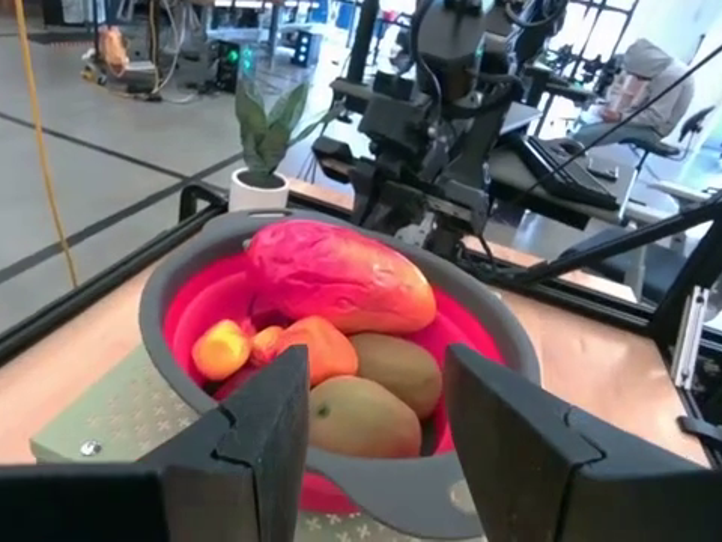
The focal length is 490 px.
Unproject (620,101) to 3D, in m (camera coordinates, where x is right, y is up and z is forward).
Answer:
(1.915, 1.254, 3.728)

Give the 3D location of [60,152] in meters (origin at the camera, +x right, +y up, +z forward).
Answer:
(-1.858, 0.731, 2.881)

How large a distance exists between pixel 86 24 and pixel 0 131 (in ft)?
10.21

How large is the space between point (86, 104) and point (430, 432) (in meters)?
4.35

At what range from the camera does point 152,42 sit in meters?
4.52

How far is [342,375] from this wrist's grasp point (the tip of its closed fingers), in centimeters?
13.0

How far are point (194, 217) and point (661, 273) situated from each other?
156.3cm

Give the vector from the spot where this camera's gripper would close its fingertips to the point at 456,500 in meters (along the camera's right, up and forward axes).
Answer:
(0.030, -0.059, 0.058)

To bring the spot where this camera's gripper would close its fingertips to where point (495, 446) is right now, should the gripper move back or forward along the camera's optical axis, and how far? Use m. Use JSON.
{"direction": "back", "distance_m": 0.029}

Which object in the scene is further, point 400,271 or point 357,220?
point 357,220

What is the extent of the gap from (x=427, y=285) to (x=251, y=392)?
233mm

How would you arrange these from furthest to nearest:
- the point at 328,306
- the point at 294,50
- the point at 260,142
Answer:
the point at 294,50, the point at 260,142, the point at 328,306

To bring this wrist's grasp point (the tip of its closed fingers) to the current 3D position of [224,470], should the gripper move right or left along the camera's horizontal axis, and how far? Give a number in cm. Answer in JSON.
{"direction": "left", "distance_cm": 1.8}

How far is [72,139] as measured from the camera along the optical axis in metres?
3.10

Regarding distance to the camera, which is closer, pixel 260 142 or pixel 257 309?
pixel 257 309

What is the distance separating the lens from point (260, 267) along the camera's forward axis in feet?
0.87

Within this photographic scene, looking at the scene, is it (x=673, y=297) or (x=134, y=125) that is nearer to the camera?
(x=673, y=297)

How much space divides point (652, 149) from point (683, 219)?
351.2cm

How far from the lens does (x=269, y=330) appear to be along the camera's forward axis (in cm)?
26.8

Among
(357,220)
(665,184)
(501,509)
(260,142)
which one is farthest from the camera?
(665,184)

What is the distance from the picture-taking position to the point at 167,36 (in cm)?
469.6

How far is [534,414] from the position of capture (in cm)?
7.3

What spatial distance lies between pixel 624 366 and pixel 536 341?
5.04 inches

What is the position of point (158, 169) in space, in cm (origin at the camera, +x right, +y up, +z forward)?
(-128.2, 64.2, 299.9)

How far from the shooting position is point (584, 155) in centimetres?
150.7

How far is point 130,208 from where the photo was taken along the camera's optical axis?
2.50m

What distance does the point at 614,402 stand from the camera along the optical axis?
631 millimetres
